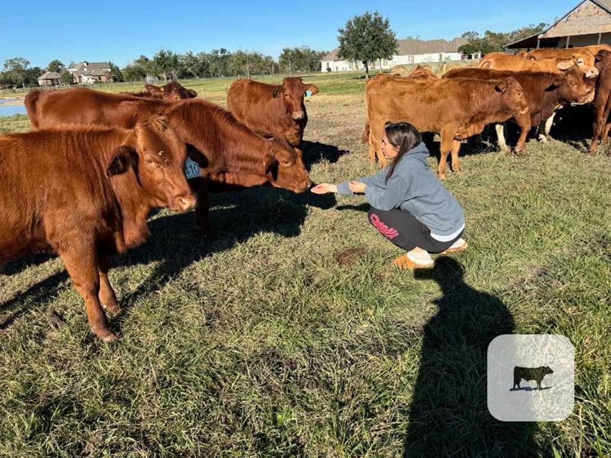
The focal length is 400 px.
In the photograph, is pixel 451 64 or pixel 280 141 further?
pixel 451 64

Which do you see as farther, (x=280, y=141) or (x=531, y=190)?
(x=531, y=190)

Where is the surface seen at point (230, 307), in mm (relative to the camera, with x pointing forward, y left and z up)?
(3877, 739, -768)

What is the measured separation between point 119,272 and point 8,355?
1511mm

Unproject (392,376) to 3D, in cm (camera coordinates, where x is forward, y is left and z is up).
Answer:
(284, -63, -106)

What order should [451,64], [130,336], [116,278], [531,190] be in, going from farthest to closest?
[451,64] → [531,190] → [116,278] → [130,336]

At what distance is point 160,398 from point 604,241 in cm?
484

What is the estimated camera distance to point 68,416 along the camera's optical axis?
269 centimetres

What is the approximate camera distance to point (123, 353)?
3.24 metres

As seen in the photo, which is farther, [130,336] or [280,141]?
[280,141]

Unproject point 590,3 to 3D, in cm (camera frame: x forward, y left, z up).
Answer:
(2606, -1876, 1487)

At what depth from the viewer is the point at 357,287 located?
398cm

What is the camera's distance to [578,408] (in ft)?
7.97

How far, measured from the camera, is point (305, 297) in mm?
3861

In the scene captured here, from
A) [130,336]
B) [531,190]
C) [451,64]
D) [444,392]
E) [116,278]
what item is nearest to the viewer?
[444,392]

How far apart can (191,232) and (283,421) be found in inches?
148

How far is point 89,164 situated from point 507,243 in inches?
175

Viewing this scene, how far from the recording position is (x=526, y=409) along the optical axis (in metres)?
2.50

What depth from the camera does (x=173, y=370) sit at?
3047mm

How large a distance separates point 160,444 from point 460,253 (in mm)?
3533

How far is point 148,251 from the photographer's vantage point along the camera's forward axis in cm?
523

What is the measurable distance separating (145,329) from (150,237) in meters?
2.41

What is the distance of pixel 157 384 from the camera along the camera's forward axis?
2.88 m
